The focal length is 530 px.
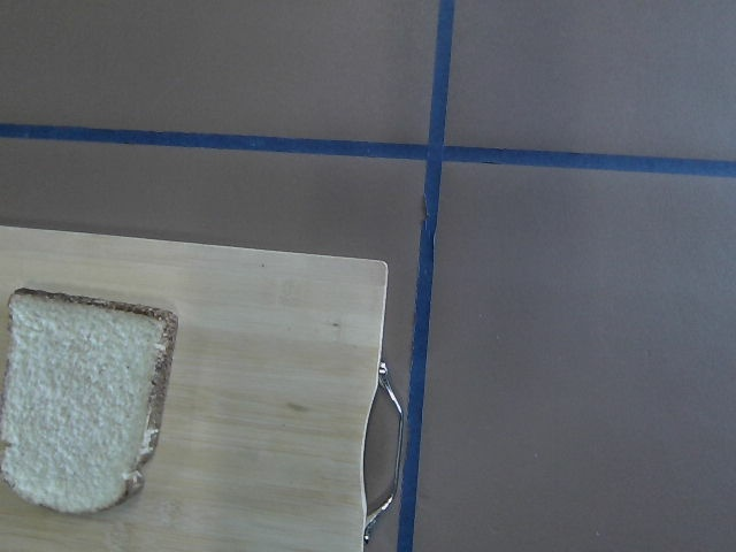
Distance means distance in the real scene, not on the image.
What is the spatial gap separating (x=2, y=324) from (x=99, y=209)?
0.333 ft

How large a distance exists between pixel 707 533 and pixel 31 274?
1.561ft

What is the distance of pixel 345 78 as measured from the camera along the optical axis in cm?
36.2

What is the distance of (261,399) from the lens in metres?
0.348

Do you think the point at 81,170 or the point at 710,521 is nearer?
the point at 710,521

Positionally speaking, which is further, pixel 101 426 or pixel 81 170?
pixel 81 170

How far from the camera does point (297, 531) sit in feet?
1.133

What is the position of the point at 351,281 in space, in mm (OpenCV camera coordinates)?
(-12, 4, 346)

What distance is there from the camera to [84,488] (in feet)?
1.155

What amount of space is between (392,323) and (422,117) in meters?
0.140

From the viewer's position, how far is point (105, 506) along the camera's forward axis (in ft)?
1.151

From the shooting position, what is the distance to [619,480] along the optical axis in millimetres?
340

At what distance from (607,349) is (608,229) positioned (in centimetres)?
7.7

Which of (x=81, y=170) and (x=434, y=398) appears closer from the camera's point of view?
(x=434, y=398)

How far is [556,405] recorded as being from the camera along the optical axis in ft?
1.132

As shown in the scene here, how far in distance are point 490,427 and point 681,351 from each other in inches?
5.15

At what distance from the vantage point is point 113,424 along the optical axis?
0.349 meters

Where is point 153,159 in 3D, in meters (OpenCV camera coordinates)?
(-0.151, -0.080, 0.372)

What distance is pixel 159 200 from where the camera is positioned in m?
0.370

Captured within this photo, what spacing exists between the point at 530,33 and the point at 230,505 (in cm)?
36.9

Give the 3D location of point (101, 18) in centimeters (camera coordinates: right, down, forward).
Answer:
(-19.1, -18.2, 37.8)
